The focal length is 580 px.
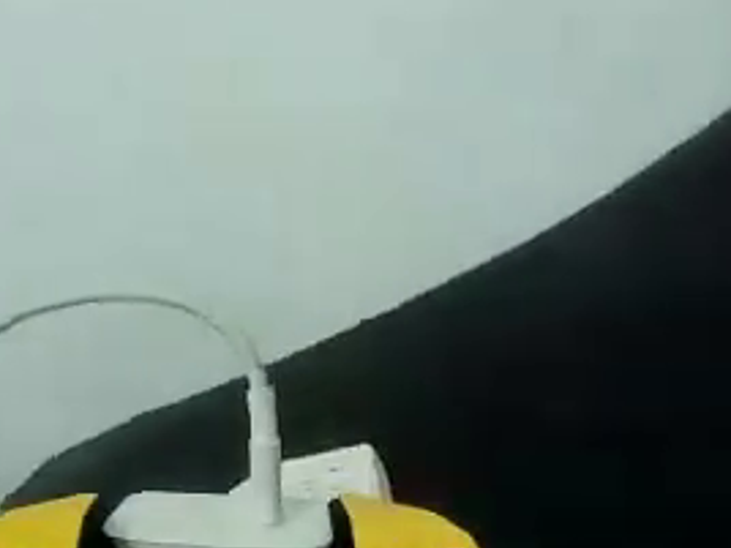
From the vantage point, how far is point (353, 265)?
1.647 feet

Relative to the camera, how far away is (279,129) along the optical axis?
0.462m

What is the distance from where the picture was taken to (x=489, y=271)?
46.2cm

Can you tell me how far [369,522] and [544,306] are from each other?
0.293 m

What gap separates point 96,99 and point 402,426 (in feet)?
1.223

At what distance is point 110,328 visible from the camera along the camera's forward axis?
0.529 meters

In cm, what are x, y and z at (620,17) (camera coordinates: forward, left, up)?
(42.1, -22.7, 20.4)

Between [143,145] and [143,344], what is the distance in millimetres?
198

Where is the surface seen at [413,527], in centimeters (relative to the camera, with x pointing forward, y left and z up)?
(9.6, -1.0, -4.5)

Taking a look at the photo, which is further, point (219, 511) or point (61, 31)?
point (61, 31)

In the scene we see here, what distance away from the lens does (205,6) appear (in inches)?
16.71

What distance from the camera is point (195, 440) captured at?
0.449 metres

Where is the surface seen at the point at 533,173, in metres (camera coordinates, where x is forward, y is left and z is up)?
(0.471, -0.144, 0.081)

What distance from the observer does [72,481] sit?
475 millimetres

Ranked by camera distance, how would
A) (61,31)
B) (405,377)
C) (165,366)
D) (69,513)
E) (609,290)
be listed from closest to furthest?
(69,513)
(609,290)
(405,377)
(61,31)
(165,366)

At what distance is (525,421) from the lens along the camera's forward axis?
0.277 metres

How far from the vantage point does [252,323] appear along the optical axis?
52.3 cm

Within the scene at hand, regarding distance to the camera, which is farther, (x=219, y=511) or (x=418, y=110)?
(x=418, y=110)

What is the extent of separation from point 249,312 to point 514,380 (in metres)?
0.281

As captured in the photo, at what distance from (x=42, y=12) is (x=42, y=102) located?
0.086m

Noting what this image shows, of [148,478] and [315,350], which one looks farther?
[315,350]

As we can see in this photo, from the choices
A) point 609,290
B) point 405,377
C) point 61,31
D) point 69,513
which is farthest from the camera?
point 61,31

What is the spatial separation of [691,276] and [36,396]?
627 millimetres
